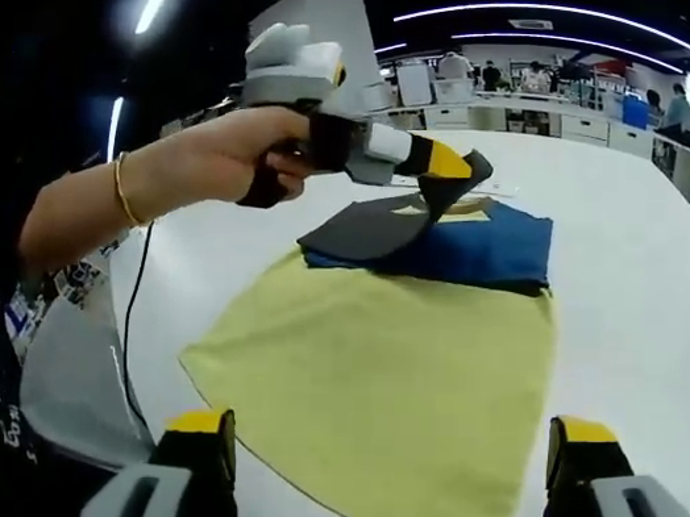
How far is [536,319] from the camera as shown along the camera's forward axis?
0.19 meters

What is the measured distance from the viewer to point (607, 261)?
8.42 inches

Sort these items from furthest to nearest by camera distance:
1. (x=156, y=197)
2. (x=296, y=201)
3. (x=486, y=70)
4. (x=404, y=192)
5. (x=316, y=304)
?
(x=486, y=70), (x=296, y=201), (x=404, y=192), (x=316, y=304), (x=156, y=197)

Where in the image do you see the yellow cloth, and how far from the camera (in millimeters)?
(386, 386), 191 millimeters

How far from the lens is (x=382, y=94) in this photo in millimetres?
2216

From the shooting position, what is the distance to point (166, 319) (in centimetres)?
37.2

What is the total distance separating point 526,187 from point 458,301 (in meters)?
0.32

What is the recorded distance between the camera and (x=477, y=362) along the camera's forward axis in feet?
0.60

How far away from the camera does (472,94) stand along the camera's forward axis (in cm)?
191.2

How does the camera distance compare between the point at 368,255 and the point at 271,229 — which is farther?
the point at 271,229

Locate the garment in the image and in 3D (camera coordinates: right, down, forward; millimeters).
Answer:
(478, 249), at (150, -13, 289)

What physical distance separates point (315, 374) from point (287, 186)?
0.15 meters

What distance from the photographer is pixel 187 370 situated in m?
0.26

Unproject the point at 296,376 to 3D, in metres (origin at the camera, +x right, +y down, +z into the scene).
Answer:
(-0.044, 0.100, 0.221)

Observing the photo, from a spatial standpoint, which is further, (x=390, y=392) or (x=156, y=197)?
(x=390, y=392)

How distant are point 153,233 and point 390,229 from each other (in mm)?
1075

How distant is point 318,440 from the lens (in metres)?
0.17

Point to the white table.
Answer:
(649, 292)

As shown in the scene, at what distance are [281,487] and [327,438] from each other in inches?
2.08

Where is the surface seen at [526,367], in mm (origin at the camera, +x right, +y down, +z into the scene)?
(133, 80, 162)
